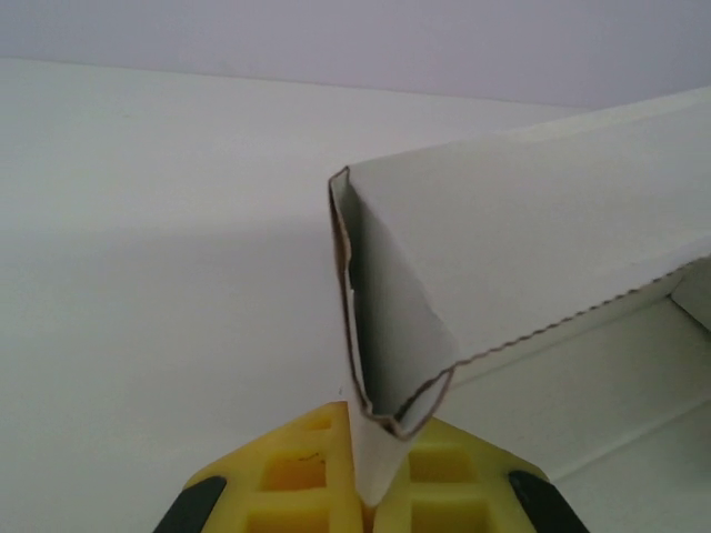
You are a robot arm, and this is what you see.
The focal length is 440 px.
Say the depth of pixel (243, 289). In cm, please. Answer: 29.8 cm
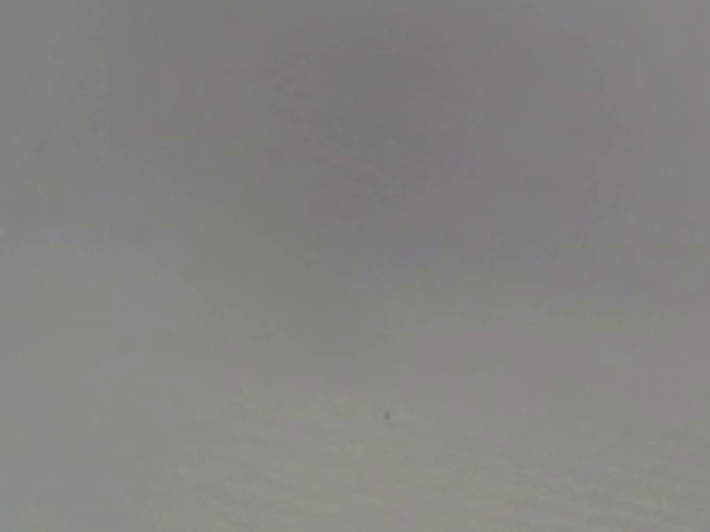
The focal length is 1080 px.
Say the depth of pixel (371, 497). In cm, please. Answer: 23.7 cm
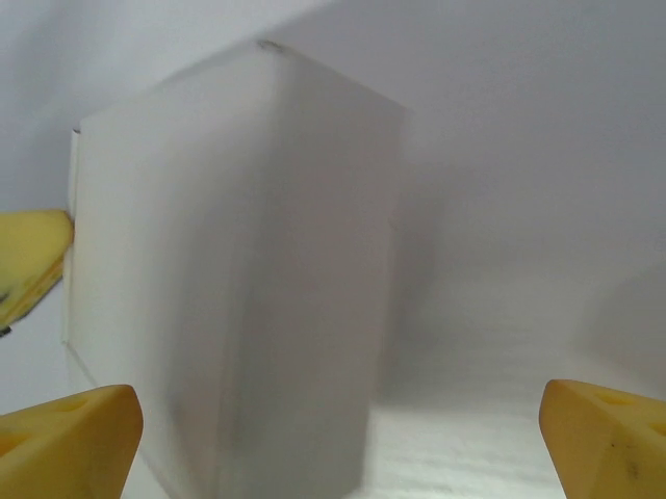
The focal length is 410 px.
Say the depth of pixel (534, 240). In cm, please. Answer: 11.1 cm
